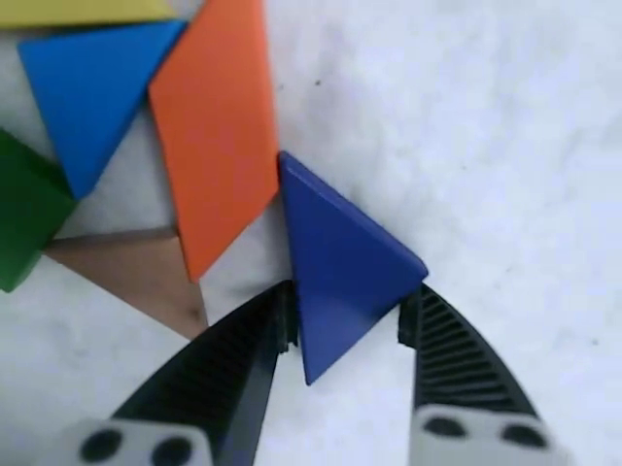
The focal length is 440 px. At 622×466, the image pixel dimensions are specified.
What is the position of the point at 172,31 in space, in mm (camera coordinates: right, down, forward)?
(-27, -37, 82)

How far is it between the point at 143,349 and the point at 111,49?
3.31 inches

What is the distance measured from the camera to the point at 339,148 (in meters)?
0.103

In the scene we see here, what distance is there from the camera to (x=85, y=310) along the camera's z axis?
0.407 feet

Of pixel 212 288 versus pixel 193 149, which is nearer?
pixel 193 149

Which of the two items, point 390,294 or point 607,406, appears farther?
point 607,406

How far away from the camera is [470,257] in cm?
11.4

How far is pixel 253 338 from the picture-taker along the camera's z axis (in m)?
0.102

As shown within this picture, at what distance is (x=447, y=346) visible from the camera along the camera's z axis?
9.7 centimetres

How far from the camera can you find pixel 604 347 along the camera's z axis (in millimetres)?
125

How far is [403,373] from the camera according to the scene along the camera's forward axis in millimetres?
131

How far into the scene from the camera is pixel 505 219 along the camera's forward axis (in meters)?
0.110

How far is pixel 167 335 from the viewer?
5.01 inches

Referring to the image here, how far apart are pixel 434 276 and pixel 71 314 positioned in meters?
0.102

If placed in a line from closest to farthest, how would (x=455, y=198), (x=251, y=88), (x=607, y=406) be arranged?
(x=251, y=88) → (x=455, y=198) → (x=607, y=406)

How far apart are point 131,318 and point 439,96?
3.98 inches

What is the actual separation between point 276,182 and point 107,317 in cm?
6.8

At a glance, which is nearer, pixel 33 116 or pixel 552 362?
pixel 33 116

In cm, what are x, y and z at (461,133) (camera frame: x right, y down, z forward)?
(3.2, -2.3, 10.1)

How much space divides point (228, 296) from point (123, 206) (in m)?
0.036

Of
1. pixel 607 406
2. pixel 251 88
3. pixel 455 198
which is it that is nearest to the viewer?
pixel 251 88

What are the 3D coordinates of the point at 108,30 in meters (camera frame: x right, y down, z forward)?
(-0.040, -0.038, 0.083)
